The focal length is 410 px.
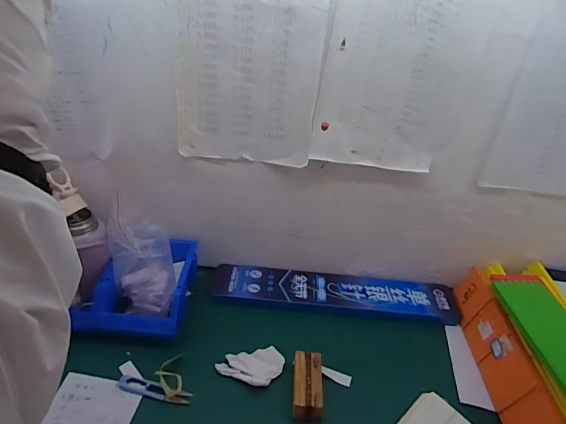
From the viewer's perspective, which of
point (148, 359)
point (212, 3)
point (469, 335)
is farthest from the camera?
point (469, 335)

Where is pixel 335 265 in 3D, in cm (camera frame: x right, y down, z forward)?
(10.1, 10.4, 79.6)

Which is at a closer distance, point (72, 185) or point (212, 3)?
point (212, 3)

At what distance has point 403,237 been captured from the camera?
2.474 feet

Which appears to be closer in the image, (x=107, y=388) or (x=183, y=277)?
(x=107, y=388)

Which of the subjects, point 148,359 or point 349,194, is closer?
point 148,359

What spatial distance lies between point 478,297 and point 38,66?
72.8cm

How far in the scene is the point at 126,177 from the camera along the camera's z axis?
0.664 meters

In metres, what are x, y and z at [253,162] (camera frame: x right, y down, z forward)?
(-0.048, -0.080, 0.667)

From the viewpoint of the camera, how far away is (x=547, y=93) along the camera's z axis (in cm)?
60.8

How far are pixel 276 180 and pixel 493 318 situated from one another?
41.8 cm

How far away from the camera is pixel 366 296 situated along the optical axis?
750 mm

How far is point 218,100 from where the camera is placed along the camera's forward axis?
2.018ft

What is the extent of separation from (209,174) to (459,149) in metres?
0.405

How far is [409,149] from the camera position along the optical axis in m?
0.660

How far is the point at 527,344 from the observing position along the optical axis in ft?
1.905

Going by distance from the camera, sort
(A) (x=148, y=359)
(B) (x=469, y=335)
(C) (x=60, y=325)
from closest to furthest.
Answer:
1. (C) (x=60, y=325)
2. (A) (x=148, y=359)
3. (B) (x=469, y=335)

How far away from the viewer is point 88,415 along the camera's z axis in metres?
0.539

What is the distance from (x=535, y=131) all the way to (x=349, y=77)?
30.3 cm

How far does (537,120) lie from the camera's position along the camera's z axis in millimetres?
627

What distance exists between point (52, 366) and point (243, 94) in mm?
492

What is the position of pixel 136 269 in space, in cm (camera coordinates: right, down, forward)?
(-22.3, 8.7, 62.0)

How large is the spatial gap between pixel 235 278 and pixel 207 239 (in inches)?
3.51
